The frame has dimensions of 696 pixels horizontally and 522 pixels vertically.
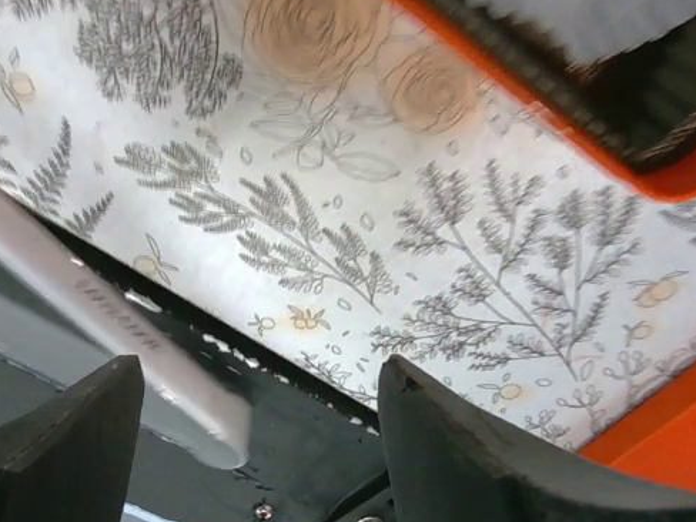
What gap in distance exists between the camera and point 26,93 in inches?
7.05

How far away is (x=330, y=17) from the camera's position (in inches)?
6.97

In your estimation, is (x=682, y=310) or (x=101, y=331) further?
(x=682, y=310)

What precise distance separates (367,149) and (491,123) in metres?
0.038

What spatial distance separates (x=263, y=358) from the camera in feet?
0.819

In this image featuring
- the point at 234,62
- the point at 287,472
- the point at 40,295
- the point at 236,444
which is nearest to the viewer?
the point at 234,62

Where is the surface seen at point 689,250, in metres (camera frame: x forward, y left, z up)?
(0.234, -0.118, 0.003)

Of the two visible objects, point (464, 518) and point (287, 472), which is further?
point (287, 472)

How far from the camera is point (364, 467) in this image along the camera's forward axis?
0.951 feet

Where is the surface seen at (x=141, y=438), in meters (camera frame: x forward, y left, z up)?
(0.267, 0.093, -0.081)

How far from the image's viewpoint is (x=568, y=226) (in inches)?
8.82

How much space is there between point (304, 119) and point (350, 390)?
121 millimetres

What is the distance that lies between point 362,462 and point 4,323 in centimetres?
17.0

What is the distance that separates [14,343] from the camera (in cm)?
23.2

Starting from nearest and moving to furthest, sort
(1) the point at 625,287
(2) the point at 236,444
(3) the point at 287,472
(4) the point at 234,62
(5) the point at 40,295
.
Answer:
(4) the point at 234,62 < (5) the point at 40,295 < (1) the point at 625,287 < (2) the point at 236,444 < (3) the point at 287,472

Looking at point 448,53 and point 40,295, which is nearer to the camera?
point 448,53

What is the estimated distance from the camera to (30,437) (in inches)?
3.39

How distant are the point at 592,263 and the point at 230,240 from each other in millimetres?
130

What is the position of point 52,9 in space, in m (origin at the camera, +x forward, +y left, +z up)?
(0.167, 0.084, 0.071)

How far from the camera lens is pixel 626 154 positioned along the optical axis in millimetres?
158

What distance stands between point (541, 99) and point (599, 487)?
0.291 ft

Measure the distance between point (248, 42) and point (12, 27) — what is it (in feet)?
0.225

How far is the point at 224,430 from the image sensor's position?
10.19 inches
